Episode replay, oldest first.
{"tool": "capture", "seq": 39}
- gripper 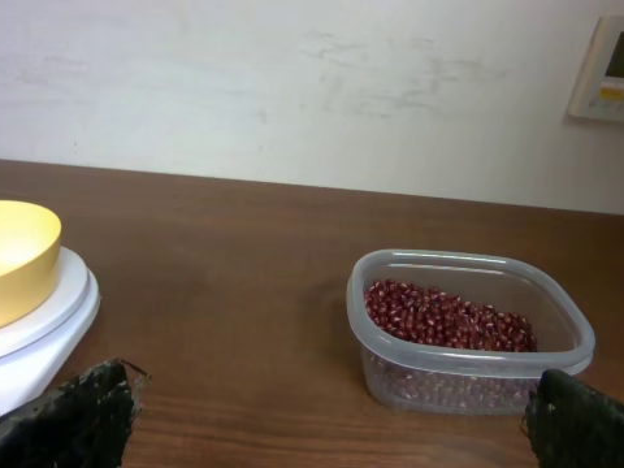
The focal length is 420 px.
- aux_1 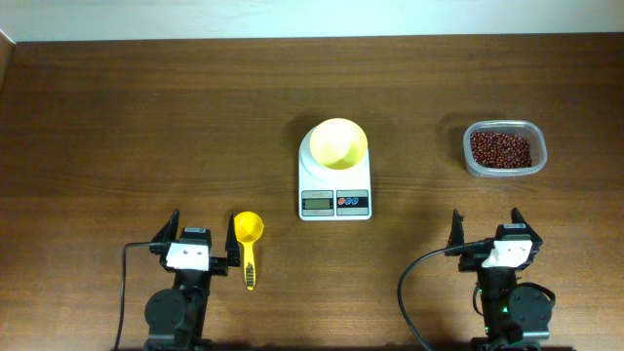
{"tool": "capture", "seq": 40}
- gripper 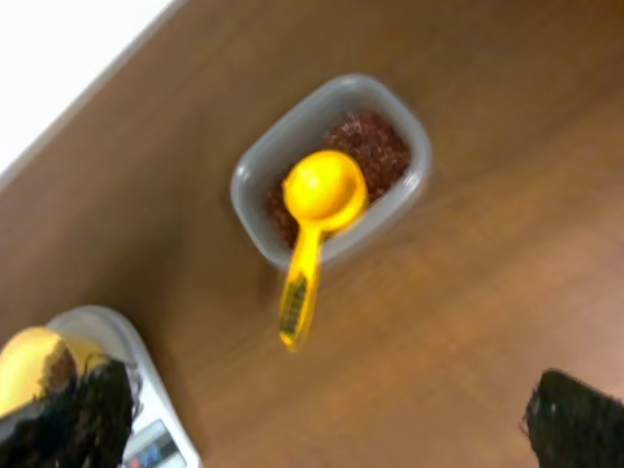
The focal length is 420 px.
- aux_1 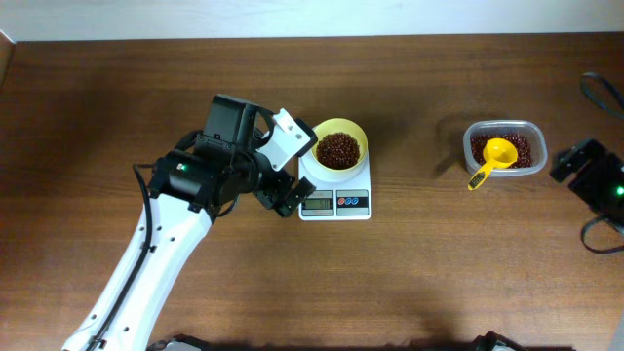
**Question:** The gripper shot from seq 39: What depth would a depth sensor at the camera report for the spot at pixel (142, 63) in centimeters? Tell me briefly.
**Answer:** 55.8 centimeters.

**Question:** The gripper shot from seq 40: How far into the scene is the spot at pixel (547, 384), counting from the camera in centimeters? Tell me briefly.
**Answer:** It's about 8.7 centimeters away.

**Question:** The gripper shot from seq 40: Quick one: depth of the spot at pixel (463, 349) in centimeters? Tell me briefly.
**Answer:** Looks like 34.7 centimeters.

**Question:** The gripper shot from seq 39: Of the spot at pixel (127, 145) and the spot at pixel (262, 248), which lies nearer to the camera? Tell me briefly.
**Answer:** The spot at pixel (262, 248), it seems.

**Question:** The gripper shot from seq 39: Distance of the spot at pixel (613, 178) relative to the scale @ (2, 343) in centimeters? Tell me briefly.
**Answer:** It comes to 73.3 centimeters.

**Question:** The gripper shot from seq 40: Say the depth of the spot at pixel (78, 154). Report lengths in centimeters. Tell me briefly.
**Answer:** It's about 56.8 centimeters away.

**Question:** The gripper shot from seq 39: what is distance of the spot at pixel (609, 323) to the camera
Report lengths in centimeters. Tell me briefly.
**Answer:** Looks like 39.3 centimeters.

